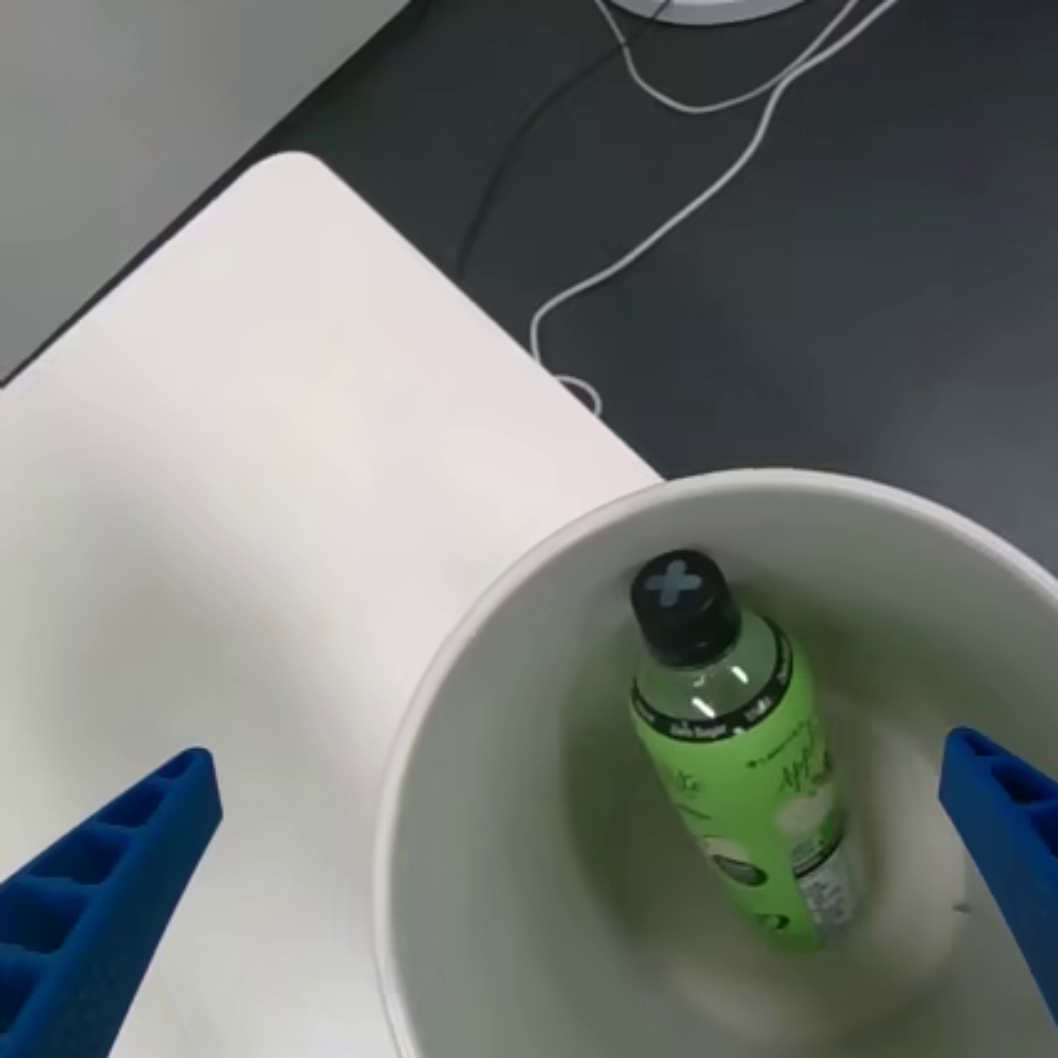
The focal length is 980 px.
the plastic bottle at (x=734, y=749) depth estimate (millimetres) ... 306
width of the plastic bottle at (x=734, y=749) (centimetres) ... 5.9
